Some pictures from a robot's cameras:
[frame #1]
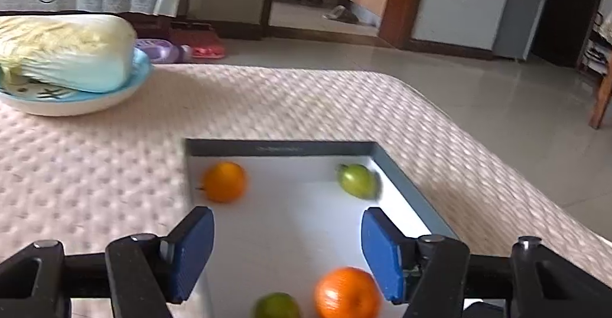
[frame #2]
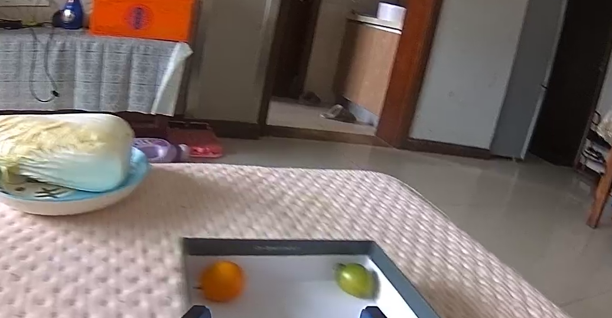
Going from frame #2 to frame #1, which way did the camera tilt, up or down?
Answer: down
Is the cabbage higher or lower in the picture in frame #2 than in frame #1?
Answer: lower
